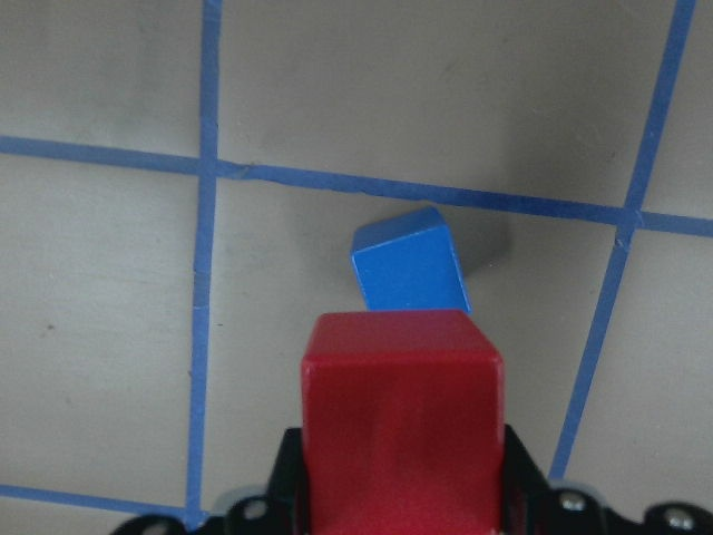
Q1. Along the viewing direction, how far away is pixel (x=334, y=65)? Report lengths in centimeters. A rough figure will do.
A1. 27 cm.

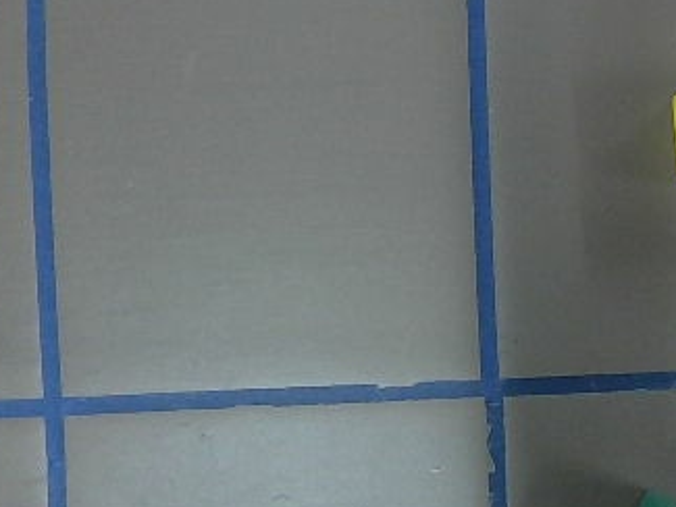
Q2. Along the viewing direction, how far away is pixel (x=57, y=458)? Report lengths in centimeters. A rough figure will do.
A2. 55 cm.

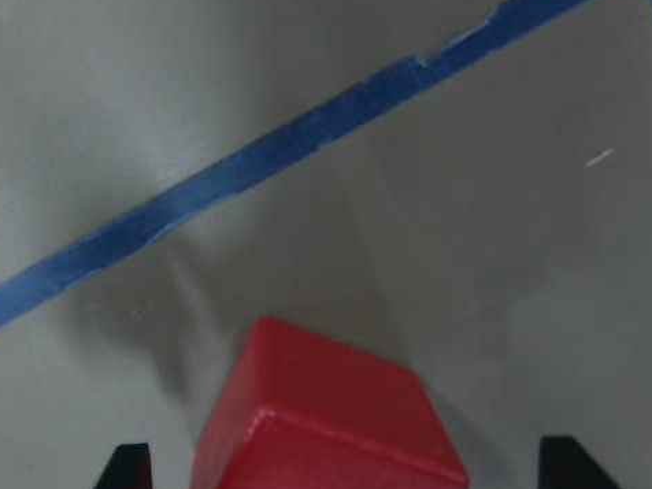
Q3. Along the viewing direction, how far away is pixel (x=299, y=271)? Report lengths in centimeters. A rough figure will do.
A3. 17 cm.

